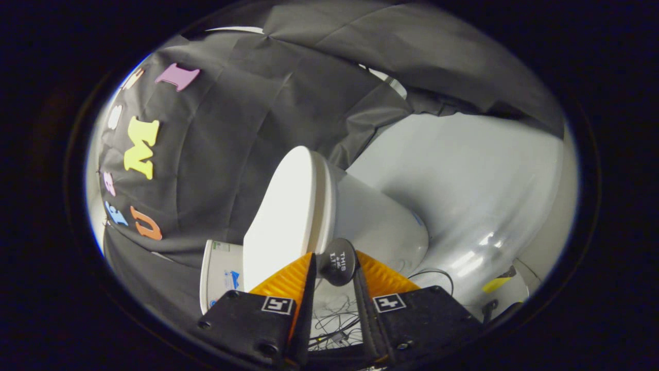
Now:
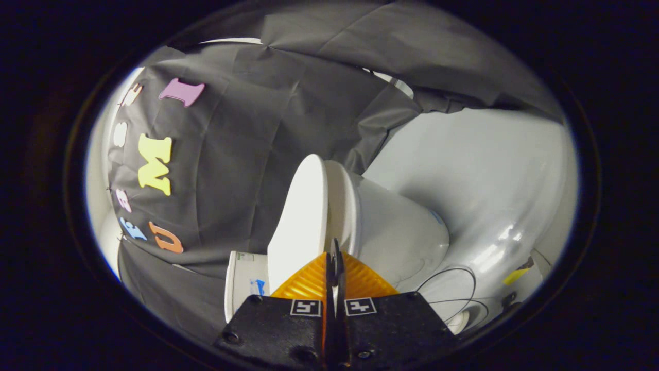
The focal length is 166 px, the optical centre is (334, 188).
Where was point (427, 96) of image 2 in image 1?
[420, 97]
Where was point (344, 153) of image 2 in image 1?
[329, 147]
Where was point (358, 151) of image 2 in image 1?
[343, 147]
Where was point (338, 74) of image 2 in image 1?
[333, 68]
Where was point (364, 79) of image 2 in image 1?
[358, 75]
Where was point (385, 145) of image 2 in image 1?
[371, 143]
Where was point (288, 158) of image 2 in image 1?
[272, 148]
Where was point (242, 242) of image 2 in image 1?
[219, 231]
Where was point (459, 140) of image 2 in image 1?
[447, 143]
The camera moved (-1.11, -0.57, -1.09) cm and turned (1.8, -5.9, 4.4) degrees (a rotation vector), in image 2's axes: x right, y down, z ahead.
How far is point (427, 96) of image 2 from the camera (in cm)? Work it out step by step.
In image 1: (420, 97)
Lens distortion: too large to triangulate
Depth ≈ 52.2 cm
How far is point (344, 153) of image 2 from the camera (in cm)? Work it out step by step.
In image 1: (329, 147)
Lens distortion: small
With the camera's turn undone = (329, 147) rotated by (-1.8, 5.9, -4.4) degrees = (343, 152)
Shift in x = 343 − 344 = -1 px, too small to triangulate
Depth ≈ 103.0 cm
